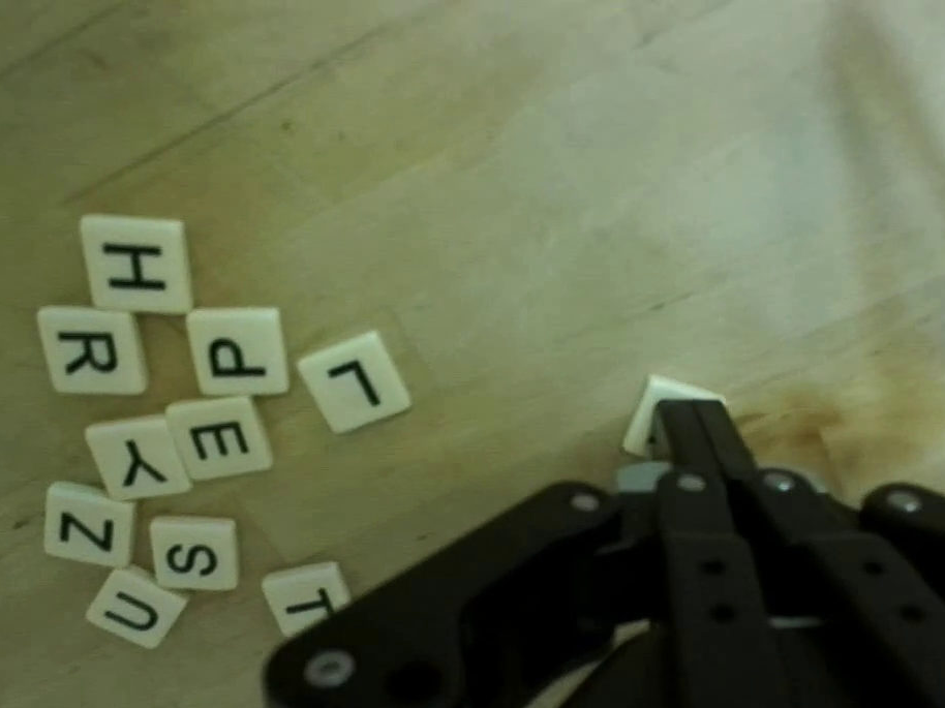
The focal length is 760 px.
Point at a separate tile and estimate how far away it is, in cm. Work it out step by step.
Pixel: (348, 373)
Edge pixels: (317, 401), (394, 364)
Size in the image = sqrt((394 - 317)^2 + (401 - 364)^2) = 85 px
True size ≈ 1.9 cm
Distance = focal length * true size / size in the image = 760 * 1.9 / 85 = 17.0 cm
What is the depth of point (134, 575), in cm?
18.3
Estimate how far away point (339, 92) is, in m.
0.144
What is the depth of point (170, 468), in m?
0.171
